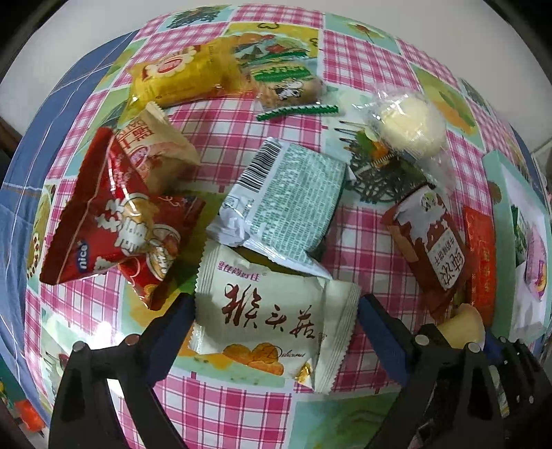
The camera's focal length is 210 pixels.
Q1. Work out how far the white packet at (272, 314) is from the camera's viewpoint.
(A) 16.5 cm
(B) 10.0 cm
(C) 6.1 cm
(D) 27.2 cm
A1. (B) 10.0 cm

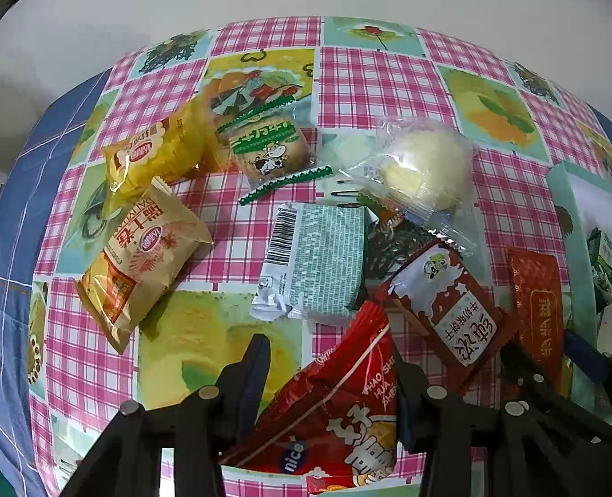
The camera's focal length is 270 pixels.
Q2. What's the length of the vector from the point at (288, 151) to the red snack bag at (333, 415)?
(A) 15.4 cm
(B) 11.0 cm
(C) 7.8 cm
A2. (A) 15.4 cm

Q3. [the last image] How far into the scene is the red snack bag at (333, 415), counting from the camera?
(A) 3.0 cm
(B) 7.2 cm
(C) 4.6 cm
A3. (B) 7.2 cm

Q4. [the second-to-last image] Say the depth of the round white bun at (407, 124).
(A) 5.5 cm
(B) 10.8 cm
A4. (B) 10.8 cm

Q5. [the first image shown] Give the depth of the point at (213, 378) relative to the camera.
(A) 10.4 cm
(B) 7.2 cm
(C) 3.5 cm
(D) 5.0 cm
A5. (A) 10.4 cm

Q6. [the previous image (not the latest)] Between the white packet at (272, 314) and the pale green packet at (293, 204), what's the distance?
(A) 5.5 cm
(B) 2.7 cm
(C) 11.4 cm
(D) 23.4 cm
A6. (A) 5.5 cm

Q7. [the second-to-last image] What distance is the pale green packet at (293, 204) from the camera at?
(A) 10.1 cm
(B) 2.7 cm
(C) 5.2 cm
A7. (A) 10.1 cm

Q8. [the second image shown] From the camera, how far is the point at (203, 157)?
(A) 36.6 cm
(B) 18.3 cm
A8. (B) 18.3 cm

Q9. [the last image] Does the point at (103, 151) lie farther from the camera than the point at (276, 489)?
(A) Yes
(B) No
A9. (A) Yes

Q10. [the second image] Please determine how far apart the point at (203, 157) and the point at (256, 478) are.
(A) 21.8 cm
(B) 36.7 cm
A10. (A) 21.8 cm

